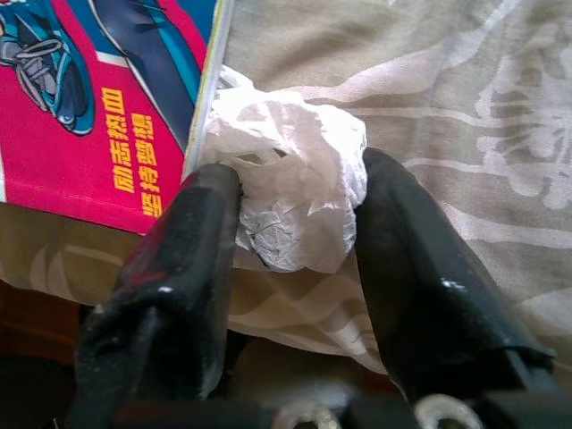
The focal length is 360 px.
Seen from the camera, the crumpled white tissue at (x=291, y=142) lies at a depth of 3.7 inches.
When pixel (x=342, y=340) and pixel (x=212, y=116) are compared by distance to the camera, the closer is pixel (x=212, y=116).
Measured from the camera, the closer of pixel (x=327, y=259) and pixel (x=285, y=331) is pixel (x=327, y=259).
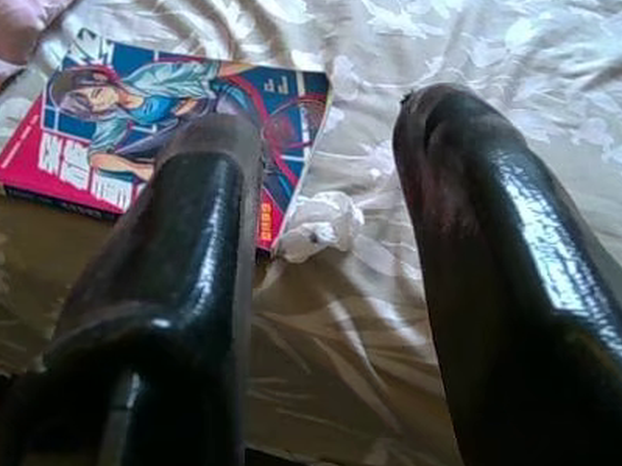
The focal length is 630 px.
Seen from the camera, the small white scrap at (x=318, y=226) lies at a depth of 16.1 inches.
When pixel (x=298, y=458) and pixel (x=69, y=144) are compared by distance to the camera, the closer is pixel (x=69, y=144).
